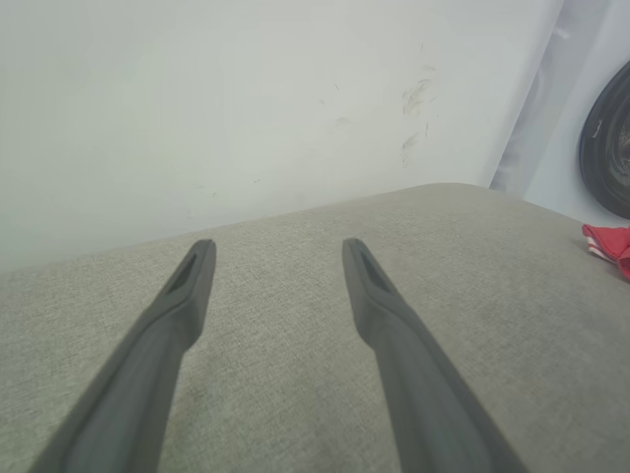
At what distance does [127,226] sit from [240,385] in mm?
327

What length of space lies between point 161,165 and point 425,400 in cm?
39.7

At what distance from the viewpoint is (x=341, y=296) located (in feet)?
0.74

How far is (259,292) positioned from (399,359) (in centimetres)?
16.1

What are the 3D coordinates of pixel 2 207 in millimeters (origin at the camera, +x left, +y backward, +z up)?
(332, -309, 31)

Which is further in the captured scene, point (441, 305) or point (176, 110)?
point (176, 110)

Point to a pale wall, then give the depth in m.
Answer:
(134, 98), 0.330 m

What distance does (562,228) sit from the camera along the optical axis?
0.42 m

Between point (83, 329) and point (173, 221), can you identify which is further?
point (173, 221)

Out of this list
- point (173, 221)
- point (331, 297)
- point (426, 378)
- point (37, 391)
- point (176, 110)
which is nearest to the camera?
point (426, 378)

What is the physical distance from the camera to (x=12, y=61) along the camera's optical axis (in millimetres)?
262

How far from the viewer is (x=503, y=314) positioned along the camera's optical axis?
0.23m

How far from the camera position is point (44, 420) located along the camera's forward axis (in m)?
0.12

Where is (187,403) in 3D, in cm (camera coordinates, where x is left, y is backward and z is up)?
(5.7, -14.2, -7.5)

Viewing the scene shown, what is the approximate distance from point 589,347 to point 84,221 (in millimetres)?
488

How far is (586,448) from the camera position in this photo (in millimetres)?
153

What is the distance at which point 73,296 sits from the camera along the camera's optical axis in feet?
0.64

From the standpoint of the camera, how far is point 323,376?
16.6cm
